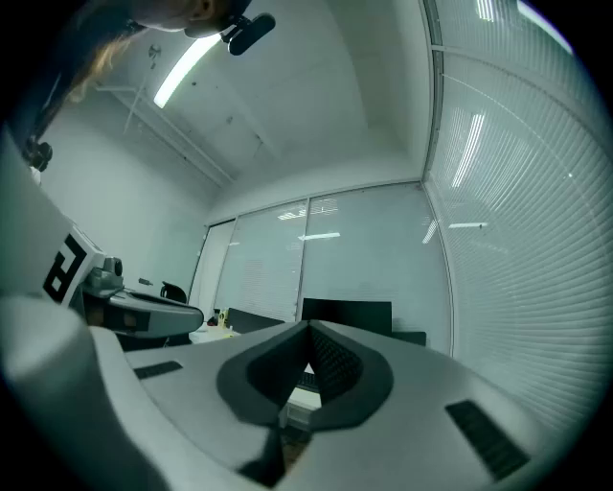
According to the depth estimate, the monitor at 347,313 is 89 centimetres from the camera.
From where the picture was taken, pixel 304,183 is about 176 centimetres away.
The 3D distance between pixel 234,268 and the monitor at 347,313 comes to 152 centimetres.
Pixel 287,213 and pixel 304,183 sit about 45 centimetres from each other.
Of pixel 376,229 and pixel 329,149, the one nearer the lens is pixel 376,229.
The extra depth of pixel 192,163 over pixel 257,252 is 63 centimetres.
